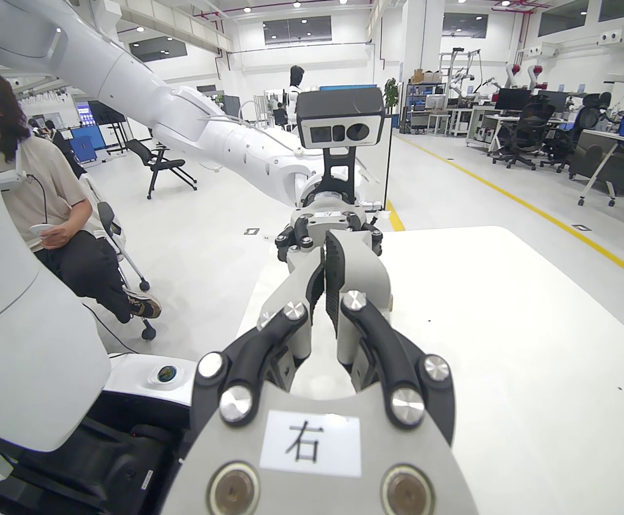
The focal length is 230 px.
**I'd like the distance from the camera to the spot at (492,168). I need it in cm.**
374.5 cm or so.

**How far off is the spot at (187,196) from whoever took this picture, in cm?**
350.3 cm, roughly.

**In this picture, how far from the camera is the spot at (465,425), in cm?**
Looks like 23.8 cm.

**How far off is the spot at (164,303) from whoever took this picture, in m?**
I'd say 1.511 m.

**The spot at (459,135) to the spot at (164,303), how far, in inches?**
259.5 in

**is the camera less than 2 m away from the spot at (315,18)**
No.

